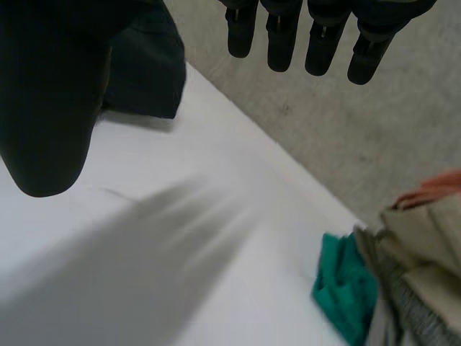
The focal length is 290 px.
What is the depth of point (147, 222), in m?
0.226
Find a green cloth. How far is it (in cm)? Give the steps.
Pixel: (344, 291)
Edges: (315, 282), (376, 295)
Apparent span = √((376 − 315)² + (295 − 282)²) = 62 px
Physical span ≈ 6.1 cm
Distance from the camera = focal length × physical span ÷ apparent span = 290 × 6.1 ÷ 62 = 28.5 cm
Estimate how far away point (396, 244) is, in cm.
29.6
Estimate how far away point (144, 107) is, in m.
0.324
